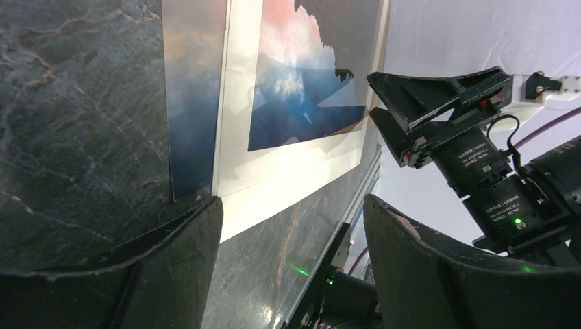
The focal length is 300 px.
Where along the depth axis is point (51, 70), counting from the camera? Give it in centimetres. Format: JSON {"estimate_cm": 7.8}
Which is nearest the camera out of point (485, 221) and point (399, 301)? Format: JSON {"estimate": "point (399, 301)"}
Give me the range from the camera to point (455, 97). Give it in centimetres. Format: JSON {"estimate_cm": 27.3}
Point (485, 221) to point (87, 162), how far? Give it in centimetres. Format: JSON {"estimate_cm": 32.0}
